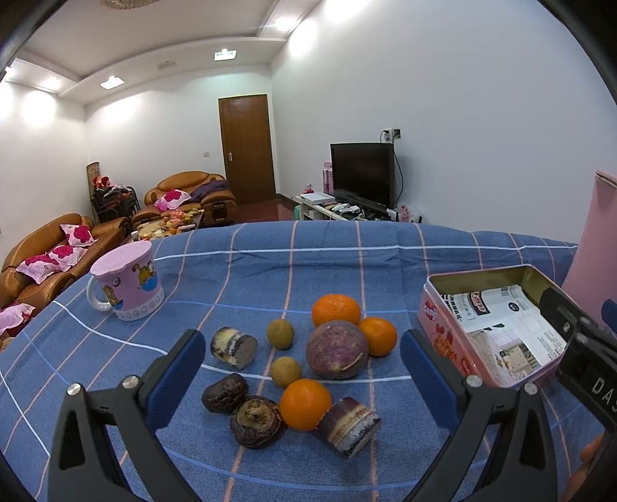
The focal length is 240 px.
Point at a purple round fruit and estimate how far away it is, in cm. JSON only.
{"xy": [337, 347], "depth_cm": 16.4}
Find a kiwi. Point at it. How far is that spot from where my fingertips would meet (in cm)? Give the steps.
Where the fingertips would meet: pixel (301, 325), depth ~ 13.1 cm
Kiwi: pixel (279, 333), depth ~ 21.0 cm
Forward = object depth - fingertip depth = 21.0 - 13.1 = 7.9 cm
Right of the fingertips ~ -2.0 cm
Down from the fingertips ~ 2.9 cm
Total distance = sqrt(forward**2 + right**2 + down**2) = sqrt(7.9**2 + (-2.0)**2 + 2.9**2) = 8.6 cm
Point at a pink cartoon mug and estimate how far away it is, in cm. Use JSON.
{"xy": [127, 276], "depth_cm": 23.5}
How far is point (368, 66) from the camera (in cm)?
132.8
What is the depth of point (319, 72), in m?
1.979
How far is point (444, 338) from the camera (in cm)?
17.4
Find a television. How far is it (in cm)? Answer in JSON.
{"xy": [363, 168], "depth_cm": 161.4}
